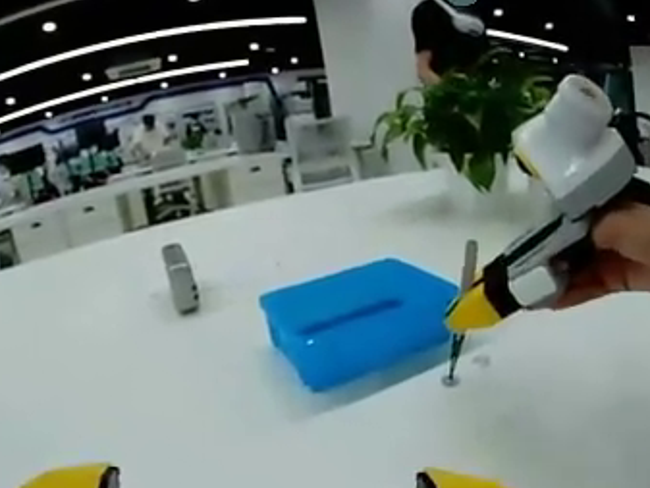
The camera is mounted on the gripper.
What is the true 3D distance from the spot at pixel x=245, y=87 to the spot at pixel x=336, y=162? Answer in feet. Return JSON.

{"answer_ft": 10.0}

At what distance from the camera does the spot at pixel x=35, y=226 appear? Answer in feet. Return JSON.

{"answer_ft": 7.3}

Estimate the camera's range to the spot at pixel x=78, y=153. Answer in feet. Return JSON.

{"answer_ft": 15.7}

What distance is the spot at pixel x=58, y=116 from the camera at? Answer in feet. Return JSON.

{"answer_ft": 15.3}

